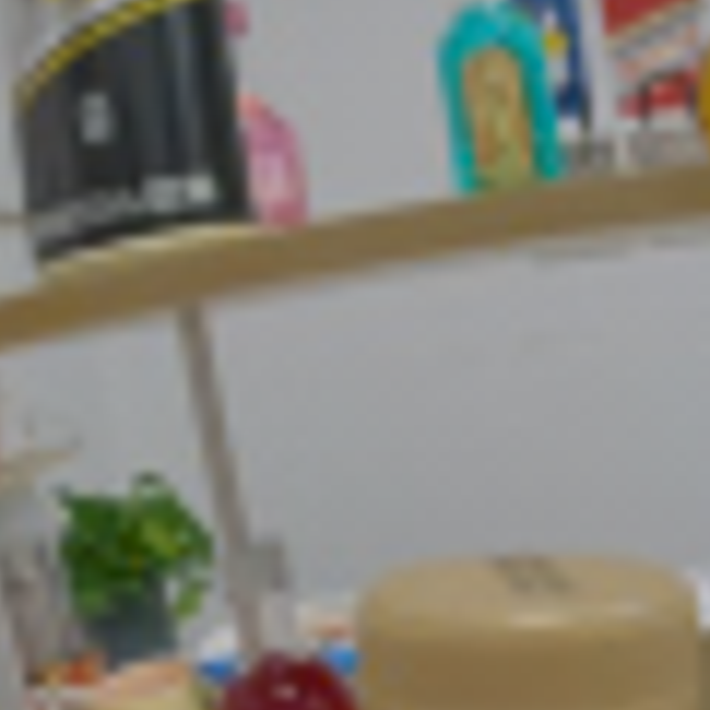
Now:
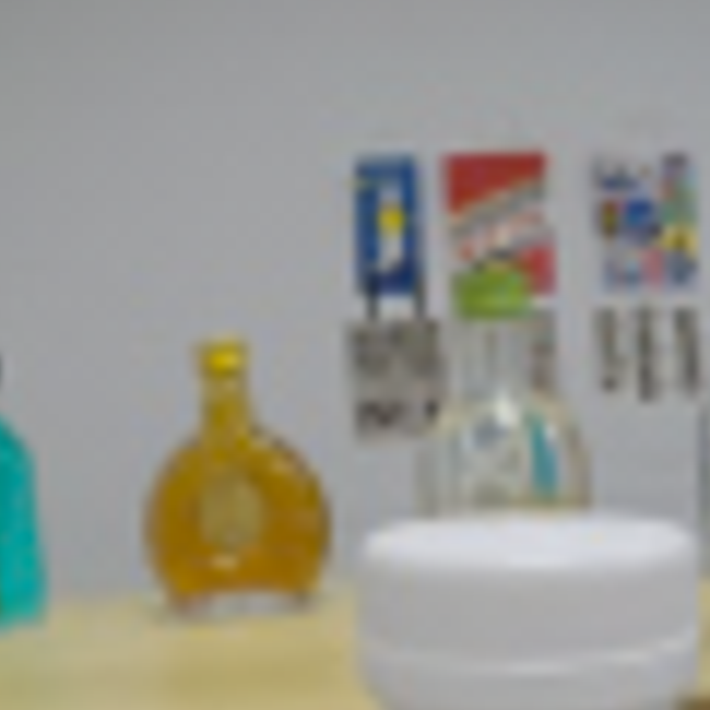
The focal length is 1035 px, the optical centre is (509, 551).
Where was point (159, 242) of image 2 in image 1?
[312, 85]
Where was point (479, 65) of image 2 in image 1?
out of view
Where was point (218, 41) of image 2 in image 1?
out of view
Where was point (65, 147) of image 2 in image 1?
hidden
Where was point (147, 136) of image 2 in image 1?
out of view
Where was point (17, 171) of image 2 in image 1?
hidden
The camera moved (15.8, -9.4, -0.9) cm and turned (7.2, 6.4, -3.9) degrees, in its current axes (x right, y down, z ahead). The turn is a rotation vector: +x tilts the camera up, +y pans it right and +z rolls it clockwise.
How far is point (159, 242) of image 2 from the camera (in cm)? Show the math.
Same point in image 1: (312, 85)
Lens distortion: too large to triangulate
Depth ≈ 195.9 cm
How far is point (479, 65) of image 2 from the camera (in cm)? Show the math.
Same point in image 1: out of view, so can't triangulate
Depth ≈ 196.6 cm
